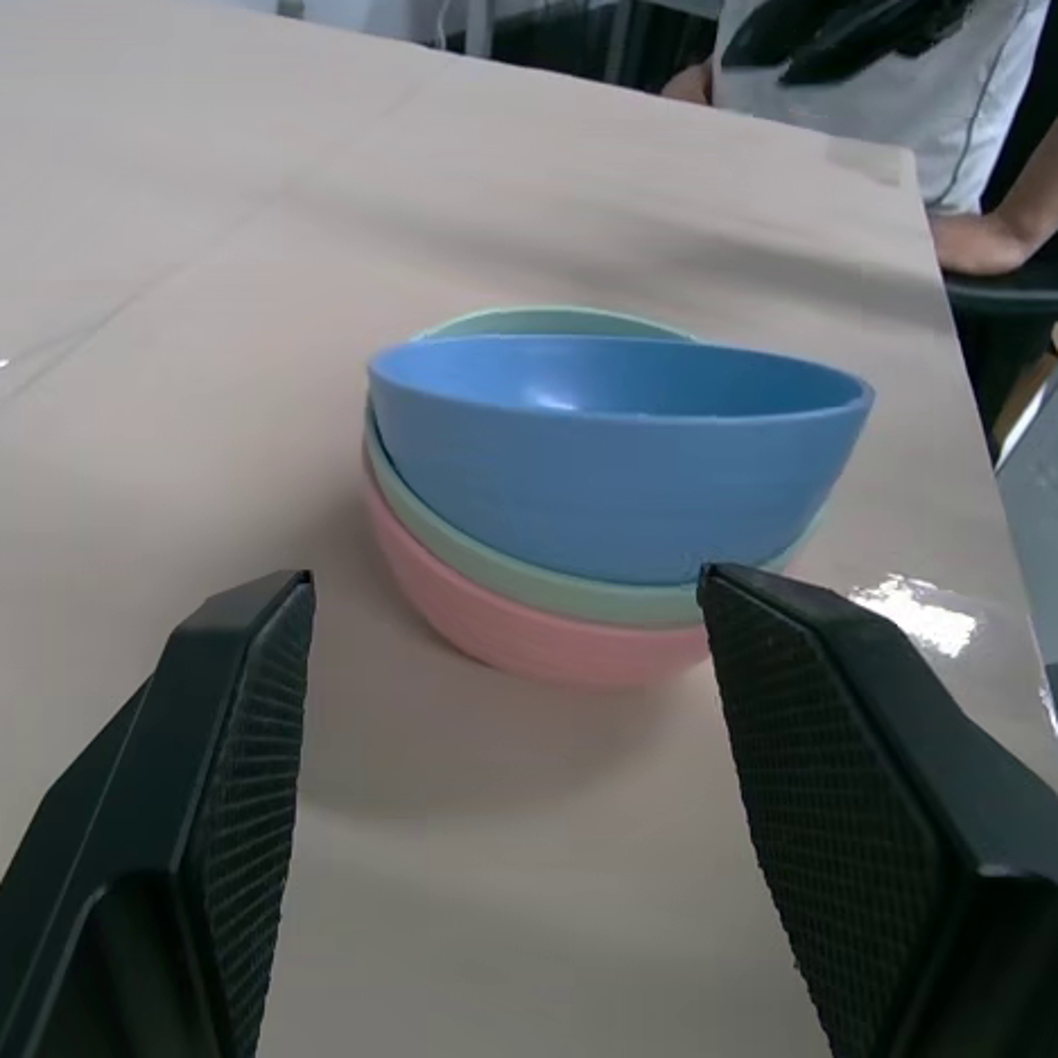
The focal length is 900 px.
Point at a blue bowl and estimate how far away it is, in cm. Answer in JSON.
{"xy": [484, 423], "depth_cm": 19.6}
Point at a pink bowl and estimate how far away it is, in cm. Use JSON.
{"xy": [525, 640], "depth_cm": 22.8}
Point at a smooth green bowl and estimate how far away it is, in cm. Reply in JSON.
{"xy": [616, 604], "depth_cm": 21.2}
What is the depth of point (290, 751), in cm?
8.5
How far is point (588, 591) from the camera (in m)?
0.210
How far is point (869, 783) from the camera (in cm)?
6.6
